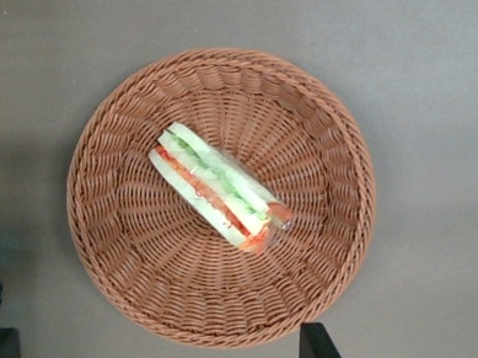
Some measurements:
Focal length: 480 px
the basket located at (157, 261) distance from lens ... 509 mm
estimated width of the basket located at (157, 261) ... 291 mm
